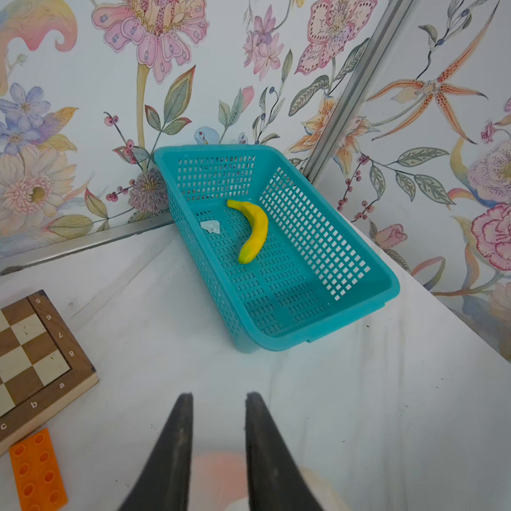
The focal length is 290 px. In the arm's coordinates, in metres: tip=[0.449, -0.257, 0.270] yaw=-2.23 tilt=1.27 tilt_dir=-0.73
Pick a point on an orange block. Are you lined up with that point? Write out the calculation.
Orange block: at (40, 488)
Spot straight below the gripper: below the image
Gap right in the image: about -0.100 m
Gap up in the image: about 0.012 m
Image right, in the arm's axes = (cos(yaw), sin(yaw)) = (cos(-2.23), sin(-2.23)) = (-0.612, -0.790)
Image up, in the arm's axes = (-sin(yaw), cos(yaw)) = (0.790, -0.612)
Move = gap right * image right + gap up * image up = -0.100 * (-0.612, -0.790) + 0.012 * (0.790, -0.612) = (0.071, 0.072) m
Target = tip + move = (0.449, -0.257) + (0.071, 0.072) = (0.520, -0.185) m
Distance to move = sqrt(0.071^2 + 0.072^2) = 0.101 m
Lined up (within 0.02 m)? 0.101 >= 0.02, so no
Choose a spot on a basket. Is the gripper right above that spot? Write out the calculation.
Basket: at (315, 281)
Spot straight below the gripper: below the image
Gap right in the image: about 0.236 m
Gap up in the image: about 0.292 m
Image right, in the arm's axes = (cos(yaw), sin(yaw)) = (cos(-2.23), sin(-2.23)) = (-0.612, -0.790)
Image up, in the arm's axes = (-sin(yaw), cos(yaw)) = (0.790, -0.612)
Move = gap right * image right + gap up * image up = 0.236 * (-0.612, -0.790) + 0.292 * (0.790, -0.612) = (0.086, -0.365) m
Target = tip + move = (0.449, -0.257) + (0.086, -0.365) = (0.535, -0.622) m
Distance to move = sqrt(0.086^2 + (-0.365)^2) = 0.375 m
Lined up (within 0.02 m)? 0.375 >= 0.02, so no
